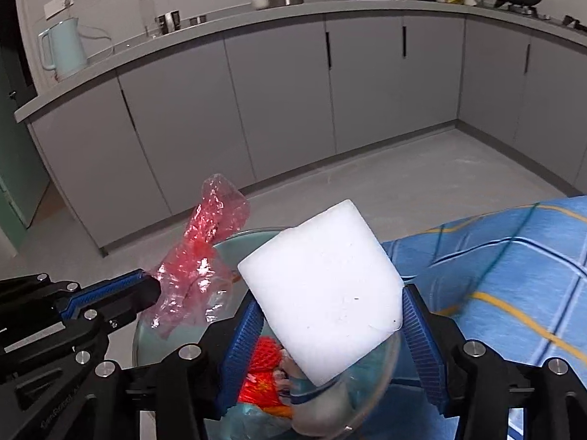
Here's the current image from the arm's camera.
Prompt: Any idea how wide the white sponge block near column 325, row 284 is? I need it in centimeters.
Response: 5.2 cm

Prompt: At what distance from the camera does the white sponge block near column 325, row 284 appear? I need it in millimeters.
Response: 109 mm

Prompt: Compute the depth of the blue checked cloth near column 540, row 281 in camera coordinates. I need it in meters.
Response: 0.198 m

